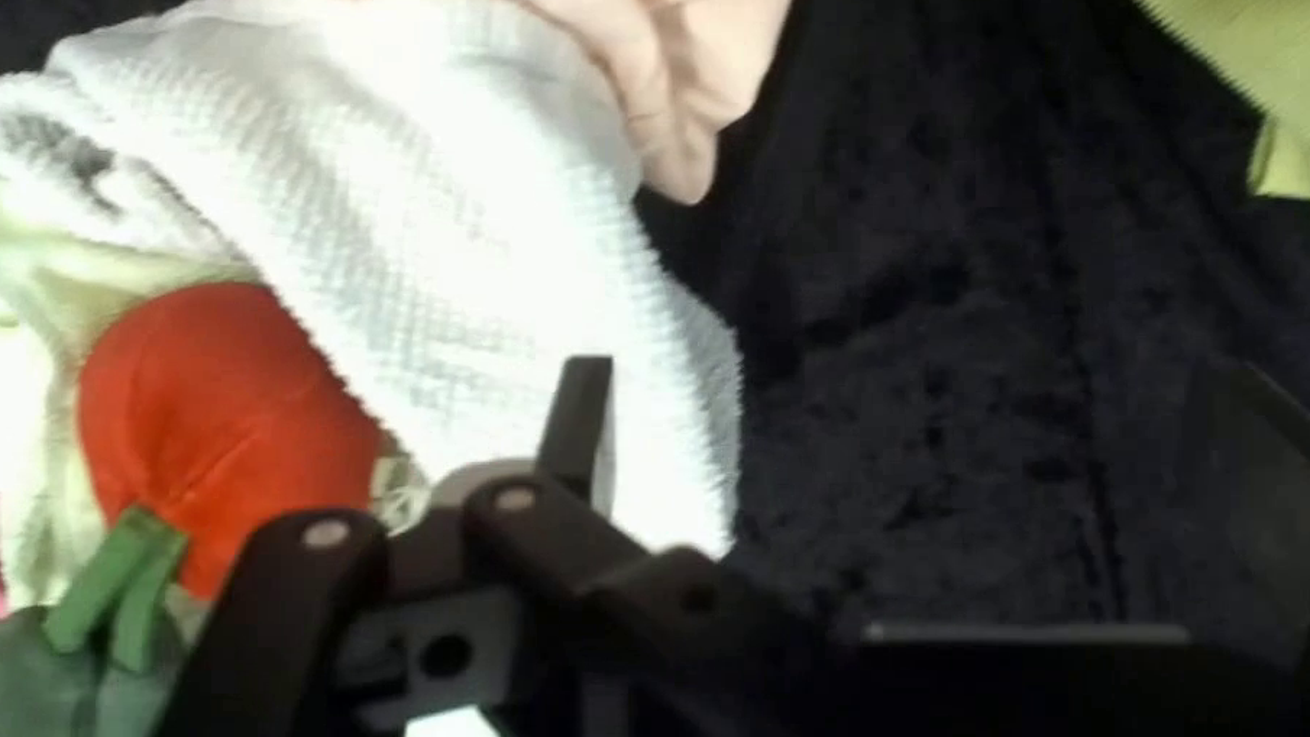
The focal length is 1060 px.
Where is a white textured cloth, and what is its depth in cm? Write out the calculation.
Position in the image: (359, 145)
Endpoints: (110, 28), (738, 397)
Size in the image = sqrt((738 - 110)^2 + (397 - 28)^2) = 728 px
True size ≈ 19.3 cm
Depth = focal length * true size / size in the image = 1060 * 19.3 / 728 = 28.1 cm
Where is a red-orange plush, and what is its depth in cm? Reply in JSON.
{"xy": [230, 439], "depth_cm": 24.8}
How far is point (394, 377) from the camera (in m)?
0.246
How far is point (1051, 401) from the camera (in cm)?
33.6
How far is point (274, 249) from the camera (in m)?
0.246
